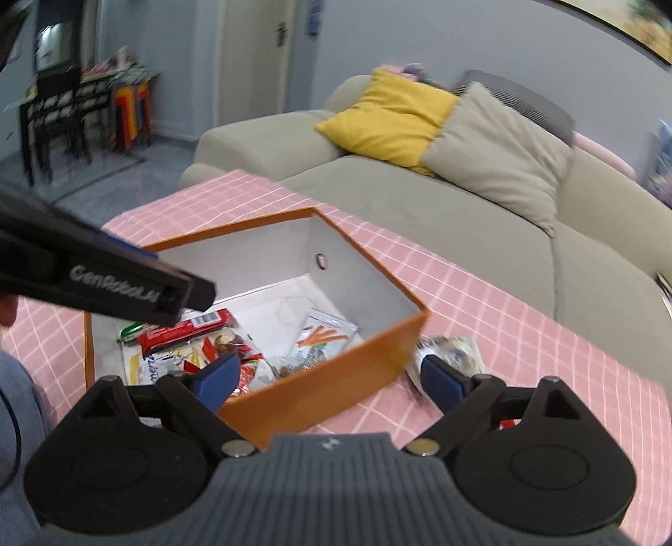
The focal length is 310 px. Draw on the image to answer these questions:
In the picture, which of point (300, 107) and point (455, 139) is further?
point (300, 107)

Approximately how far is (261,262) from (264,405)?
23.5cm

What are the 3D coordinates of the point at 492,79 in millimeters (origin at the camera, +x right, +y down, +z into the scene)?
(616, -787, 906)

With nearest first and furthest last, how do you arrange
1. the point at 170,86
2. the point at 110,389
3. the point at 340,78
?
the point at 110,389 < the point at 340,78 < the point at 170,86

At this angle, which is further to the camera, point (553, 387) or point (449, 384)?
point (449, 384)

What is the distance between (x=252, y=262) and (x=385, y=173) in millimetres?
587

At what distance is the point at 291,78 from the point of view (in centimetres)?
245.7

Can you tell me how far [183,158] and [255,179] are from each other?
1.59 metres

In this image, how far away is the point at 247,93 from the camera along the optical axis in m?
2.23

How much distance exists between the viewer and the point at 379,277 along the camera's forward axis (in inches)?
13.05

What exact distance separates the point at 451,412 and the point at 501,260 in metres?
0.62

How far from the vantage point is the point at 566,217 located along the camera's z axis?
871 mm

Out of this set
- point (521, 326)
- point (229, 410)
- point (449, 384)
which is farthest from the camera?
point (521, 326)

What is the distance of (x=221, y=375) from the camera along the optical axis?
0.11 m

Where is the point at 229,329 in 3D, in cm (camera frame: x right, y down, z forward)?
(-11.9, 5.2, 35.0)

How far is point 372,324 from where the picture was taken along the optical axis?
1.199 feet

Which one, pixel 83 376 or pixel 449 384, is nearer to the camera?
pixel 449 384

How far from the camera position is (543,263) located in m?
0.63

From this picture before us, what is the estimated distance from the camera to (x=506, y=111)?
0.81 meters

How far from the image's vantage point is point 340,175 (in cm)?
82.1

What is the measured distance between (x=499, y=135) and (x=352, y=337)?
2.686 feet

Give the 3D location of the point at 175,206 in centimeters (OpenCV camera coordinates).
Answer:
(-32.9, -16.2, 59.0)

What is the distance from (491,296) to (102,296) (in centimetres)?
53.9
